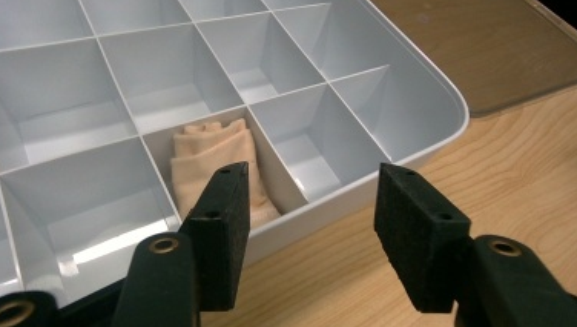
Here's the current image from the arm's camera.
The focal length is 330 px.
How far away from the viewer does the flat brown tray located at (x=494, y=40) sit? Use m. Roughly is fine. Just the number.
0.42
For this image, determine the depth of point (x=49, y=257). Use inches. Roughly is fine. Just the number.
6
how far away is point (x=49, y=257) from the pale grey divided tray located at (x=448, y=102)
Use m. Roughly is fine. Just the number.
0.25
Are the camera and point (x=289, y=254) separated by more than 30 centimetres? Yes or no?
no
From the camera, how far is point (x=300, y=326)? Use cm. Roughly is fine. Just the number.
19
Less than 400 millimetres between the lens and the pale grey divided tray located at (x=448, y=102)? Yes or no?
yes
